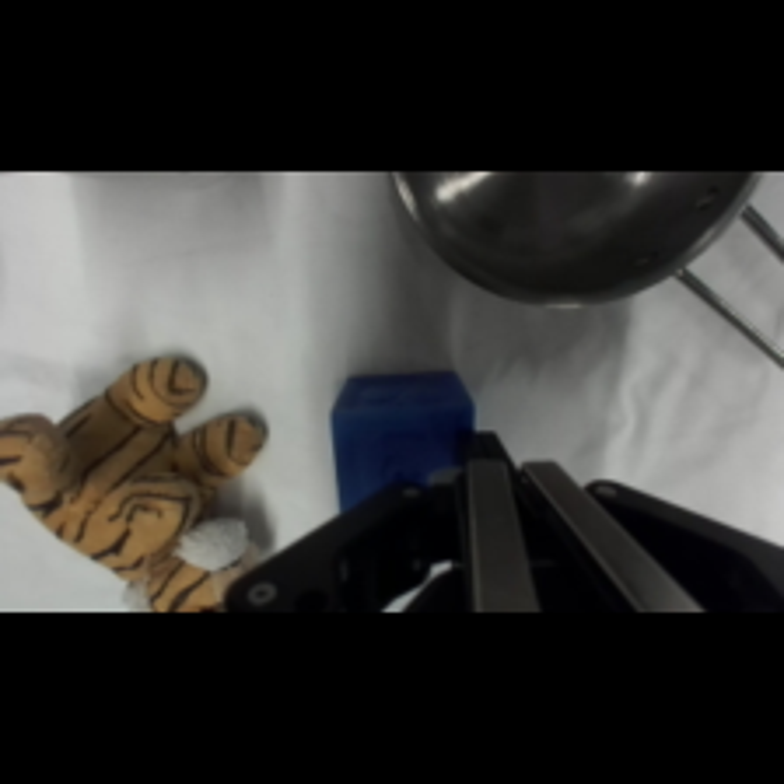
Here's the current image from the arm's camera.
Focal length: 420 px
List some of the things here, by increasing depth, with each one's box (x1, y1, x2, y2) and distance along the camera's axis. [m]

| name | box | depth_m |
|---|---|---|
| blue block | [332, 374, 476, 511] | 0.167 |
| tiger plush toy | [0, 357, 266, 612] | 0.180 |
| metal pan | [392, 172, 784, 368] | 0.195 |

